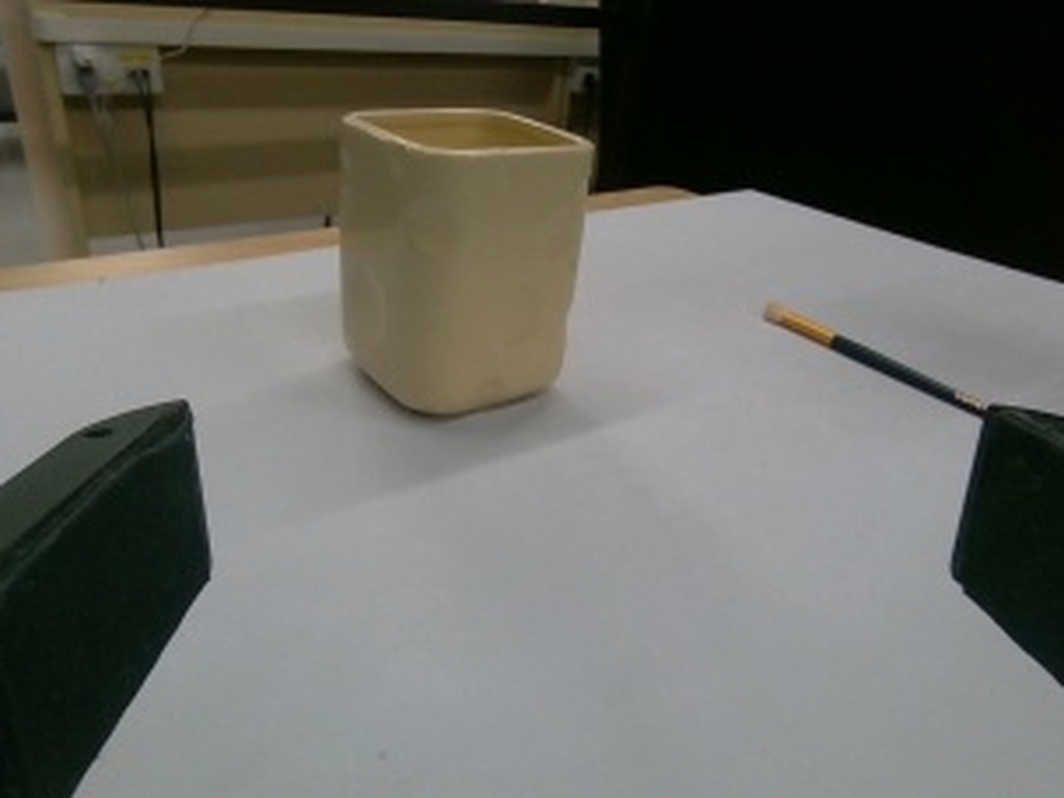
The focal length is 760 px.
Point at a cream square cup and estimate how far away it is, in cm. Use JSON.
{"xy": [467, 180], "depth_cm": 26.8}
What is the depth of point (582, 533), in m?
0.268
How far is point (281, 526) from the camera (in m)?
0.256
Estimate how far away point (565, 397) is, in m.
0.353
